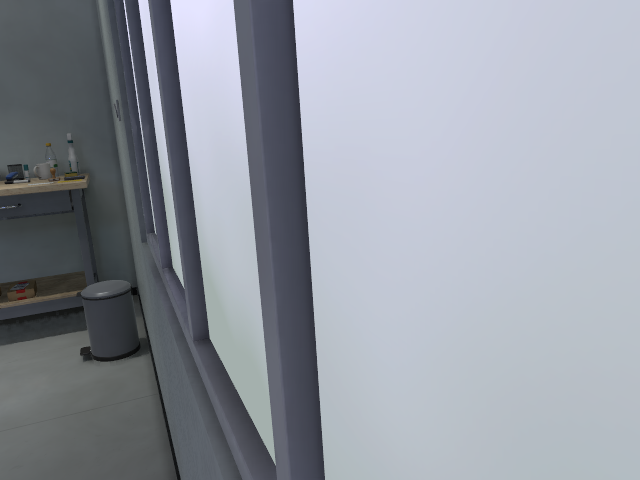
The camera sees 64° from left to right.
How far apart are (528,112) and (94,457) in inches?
83.60

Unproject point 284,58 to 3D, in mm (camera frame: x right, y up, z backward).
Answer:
(-23, 117, -333)

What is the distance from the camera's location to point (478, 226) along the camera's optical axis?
0.625 feet

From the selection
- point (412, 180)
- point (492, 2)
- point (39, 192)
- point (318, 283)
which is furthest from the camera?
point (39, 192)

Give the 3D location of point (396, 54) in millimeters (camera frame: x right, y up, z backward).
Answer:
(33, 81, -225)

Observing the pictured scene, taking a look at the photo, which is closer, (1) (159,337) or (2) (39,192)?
(1) (159,337)

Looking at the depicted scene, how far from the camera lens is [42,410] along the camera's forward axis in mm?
2243

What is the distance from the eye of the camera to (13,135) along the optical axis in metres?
3.28

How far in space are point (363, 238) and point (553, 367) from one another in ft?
0.44

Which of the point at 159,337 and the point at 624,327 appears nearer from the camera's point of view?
the point at 624,327

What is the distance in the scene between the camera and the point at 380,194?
0.26m

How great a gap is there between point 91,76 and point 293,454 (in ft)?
11.68

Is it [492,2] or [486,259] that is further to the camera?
[486,259]

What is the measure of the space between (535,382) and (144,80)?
4.292 feet

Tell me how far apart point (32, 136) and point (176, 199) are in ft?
9.88

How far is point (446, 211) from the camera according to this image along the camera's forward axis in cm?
20.8

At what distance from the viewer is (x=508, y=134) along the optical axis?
17.0 cm

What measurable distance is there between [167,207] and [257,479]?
89.4cm

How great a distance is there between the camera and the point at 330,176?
31.2cm

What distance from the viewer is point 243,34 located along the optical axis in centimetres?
33.9

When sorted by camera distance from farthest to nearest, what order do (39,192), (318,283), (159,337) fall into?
1. (39,192)
2. (159,337)
3. (318,283)

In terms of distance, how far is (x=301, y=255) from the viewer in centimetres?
36.3

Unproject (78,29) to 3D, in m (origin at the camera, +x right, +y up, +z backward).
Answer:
(-1.549, 1.350, -3.307)
